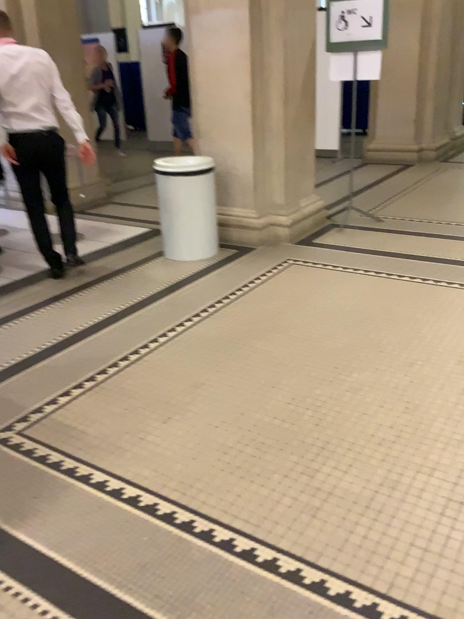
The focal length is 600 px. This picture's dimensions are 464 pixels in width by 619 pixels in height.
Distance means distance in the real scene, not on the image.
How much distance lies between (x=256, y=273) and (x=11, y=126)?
1.88 meters

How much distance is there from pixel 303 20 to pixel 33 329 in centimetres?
307

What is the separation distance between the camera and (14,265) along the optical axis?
4.58 metres

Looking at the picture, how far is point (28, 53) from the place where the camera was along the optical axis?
12.6ft

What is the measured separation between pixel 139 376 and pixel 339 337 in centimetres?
110

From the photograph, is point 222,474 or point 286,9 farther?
point 286,9

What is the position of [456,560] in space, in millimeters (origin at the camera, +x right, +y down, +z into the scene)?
(670, 748, 1778)

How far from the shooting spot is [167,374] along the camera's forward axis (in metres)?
2.90

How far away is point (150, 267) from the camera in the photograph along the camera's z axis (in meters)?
4.42

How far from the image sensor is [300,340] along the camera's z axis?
10.5 ft

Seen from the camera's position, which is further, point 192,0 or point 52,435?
point 192,0

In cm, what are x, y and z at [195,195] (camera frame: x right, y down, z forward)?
(-27, -85, 443)

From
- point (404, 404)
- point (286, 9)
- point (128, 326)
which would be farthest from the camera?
point (286, 9)

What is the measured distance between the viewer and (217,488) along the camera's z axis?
2.13 metres

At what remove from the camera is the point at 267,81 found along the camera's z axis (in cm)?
454

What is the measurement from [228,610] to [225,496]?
47cm

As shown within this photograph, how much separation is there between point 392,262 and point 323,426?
7.20 ft

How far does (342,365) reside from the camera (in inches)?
115

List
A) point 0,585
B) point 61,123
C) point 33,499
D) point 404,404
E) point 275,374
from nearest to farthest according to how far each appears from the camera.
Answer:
point 0,585 → point 33,499 → point 404,404 → point 275,374 → point 61,123

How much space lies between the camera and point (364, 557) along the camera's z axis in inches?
70.9

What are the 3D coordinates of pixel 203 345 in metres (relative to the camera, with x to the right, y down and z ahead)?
(-0.15, 0.20, 3.18)

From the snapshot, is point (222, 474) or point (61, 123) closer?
point (222, 474)

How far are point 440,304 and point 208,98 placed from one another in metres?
2.44
